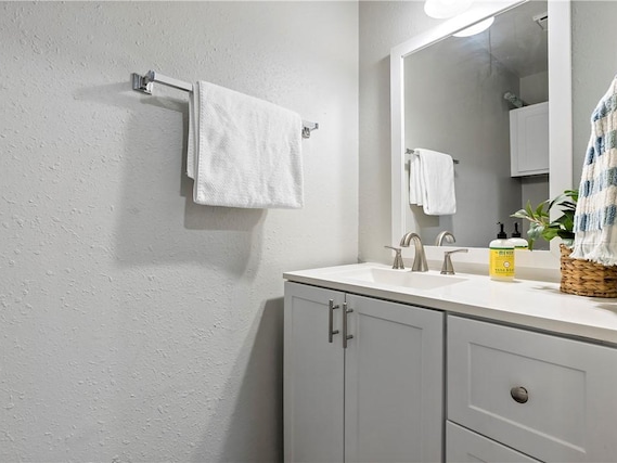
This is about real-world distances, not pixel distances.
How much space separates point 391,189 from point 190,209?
0.81 m

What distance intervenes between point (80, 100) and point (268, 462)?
131 centimetres

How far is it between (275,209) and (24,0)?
33.3 inches

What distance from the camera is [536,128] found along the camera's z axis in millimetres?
1108

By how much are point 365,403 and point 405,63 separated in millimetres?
1271

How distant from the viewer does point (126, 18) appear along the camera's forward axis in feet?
3.33

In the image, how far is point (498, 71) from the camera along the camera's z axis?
1217 millimetres

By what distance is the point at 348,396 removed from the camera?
3.40ft

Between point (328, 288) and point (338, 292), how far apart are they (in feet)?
0.18

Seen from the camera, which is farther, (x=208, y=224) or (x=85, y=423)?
(x=208, y=224)

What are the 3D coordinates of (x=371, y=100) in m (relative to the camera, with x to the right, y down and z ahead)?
(0.28, -0.58, 1.61)

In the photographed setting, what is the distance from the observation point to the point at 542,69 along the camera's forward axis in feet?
3.57

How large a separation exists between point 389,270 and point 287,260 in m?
0.39

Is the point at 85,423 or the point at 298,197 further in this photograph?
the point at 298,197

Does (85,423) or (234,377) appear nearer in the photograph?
(85,423)

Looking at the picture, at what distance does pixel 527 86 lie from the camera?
112 cm

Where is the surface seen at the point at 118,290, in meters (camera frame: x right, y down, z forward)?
(-0.51, 0.16, 1.01)

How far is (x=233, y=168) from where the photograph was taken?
3.63 ft

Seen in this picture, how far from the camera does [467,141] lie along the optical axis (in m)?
1.30

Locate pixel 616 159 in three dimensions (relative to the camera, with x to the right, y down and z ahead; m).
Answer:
(0.59, -0.14, 0.69)

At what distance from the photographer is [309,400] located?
1.18m
